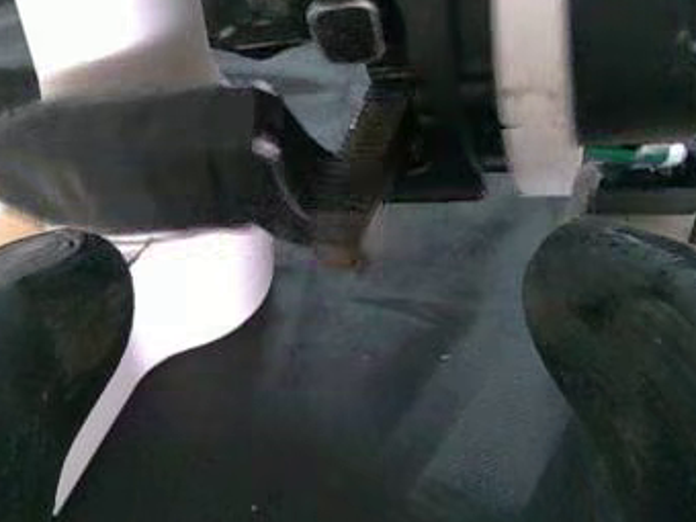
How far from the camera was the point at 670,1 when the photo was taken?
122mm

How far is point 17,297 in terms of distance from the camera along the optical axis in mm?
74

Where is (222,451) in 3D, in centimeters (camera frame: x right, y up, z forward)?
(-2.9, -4.4, 19.3)

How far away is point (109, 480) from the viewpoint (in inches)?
7.30

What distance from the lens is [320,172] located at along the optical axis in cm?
13.7

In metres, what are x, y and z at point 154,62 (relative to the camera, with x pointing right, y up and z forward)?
(-0.037, 0.038, 0.156)

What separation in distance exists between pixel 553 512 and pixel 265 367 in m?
0.075

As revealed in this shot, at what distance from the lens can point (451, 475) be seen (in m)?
0.187

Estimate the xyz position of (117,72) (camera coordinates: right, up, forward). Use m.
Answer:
(-0.045, 0.037, 0.156)

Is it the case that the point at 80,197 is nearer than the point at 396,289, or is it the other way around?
the point at 80,197

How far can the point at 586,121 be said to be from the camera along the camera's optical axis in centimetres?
13.2

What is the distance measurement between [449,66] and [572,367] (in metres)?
0.056

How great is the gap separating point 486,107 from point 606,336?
57mm

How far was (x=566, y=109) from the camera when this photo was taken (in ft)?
0.422

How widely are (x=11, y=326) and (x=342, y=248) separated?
70 millimetres

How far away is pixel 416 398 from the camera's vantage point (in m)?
0.203

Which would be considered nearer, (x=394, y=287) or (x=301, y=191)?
(x=301, y=191)

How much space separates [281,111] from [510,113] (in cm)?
3.6

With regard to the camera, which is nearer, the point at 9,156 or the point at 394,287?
the point at 9,156

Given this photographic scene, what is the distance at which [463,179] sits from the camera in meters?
0.148

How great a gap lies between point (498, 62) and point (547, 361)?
0.049 metres
